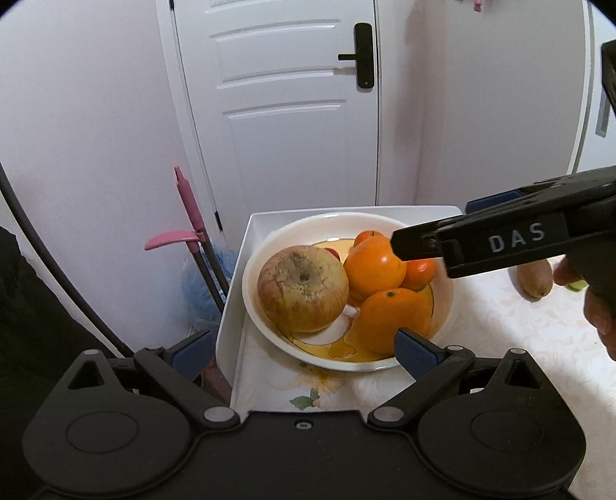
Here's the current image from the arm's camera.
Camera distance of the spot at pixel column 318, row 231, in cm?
33.3 cm.
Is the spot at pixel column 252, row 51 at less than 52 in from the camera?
Yes.
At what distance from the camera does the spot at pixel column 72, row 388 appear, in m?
0.063 m.
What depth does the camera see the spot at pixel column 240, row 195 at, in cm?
127.0 cm.
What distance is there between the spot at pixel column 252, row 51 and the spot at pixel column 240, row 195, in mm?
652 mm.
